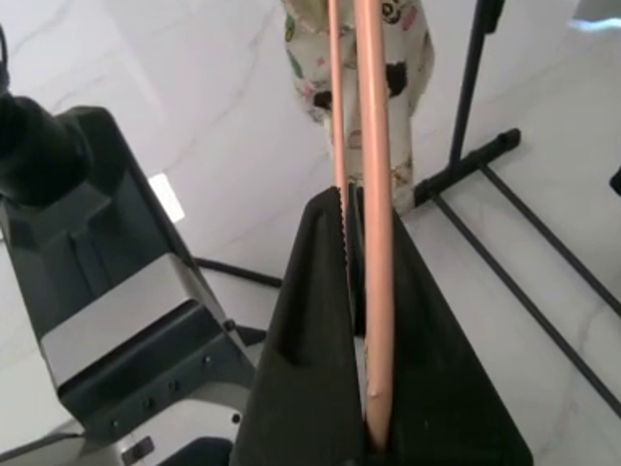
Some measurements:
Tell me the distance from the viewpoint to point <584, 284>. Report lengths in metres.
roughly 1.079m
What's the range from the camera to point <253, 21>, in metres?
roughly 1.478m
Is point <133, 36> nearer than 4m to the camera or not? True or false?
true
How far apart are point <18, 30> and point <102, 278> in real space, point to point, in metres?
roughly 1.484m
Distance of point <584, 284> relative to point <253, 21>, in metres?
roughly 1.090m
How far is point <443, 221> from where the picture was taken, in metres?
roughly 1.176m
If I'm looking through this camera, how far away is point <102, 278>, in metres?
roughly 0.445m
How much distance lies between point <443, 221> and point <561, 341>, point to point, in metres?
roughly 0.339m
